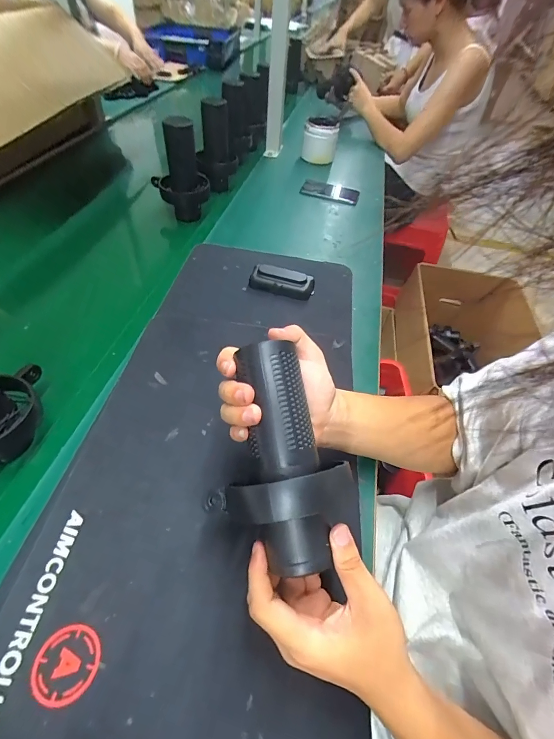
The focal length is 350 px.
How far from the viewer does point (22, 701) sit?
25.3 centimetres

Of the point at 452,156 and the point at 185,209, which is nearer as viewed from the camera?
the point at 185,209

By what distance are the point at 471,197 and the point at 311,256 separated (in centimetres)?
124.2

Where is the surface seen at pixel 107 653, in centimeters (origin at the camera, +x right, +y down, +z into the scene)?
(-13.3, 22.3, 27.3)

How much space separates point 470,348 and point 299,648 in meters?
1.615

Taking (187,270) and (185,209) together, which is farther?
(185,209)

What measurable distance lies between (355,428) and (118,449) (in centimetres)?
25.5

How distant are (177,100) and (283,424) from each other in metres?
1.560

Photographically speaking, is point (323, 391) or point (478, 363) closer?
point (323, 391)

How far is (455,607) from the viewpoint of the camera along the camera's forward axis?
357mm

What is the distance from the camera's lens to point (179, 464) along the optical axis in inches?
14.77

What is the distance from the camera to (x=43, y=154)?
1022 millimetres

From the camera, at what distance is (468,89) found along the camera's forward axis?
1.199 m

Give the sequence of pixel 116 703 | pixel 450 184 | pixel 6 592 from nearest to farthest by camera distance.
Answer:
pixel 116 703 → pixel 6 592 → pixel 450 184

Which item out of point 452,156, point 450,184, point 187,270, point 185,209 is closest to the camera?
point 187,270

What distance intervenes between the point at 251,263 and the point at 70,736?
0.603m

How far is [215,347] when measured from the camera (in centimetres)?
49.1

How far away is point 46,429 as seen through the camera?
1.415 feet

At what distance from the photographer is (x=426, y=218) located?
150.3 cm

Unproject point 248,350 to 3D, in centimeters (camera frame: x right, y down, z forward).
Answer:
(-2.2, -1.5, 27.4)

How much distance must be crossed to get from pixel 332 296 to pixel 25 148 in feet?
3.241

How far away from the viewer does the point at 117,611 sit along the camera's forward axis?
28.9 centimetres

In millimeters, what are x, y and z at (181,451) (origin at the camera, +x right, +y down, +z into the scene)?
(-107, 91, 386)
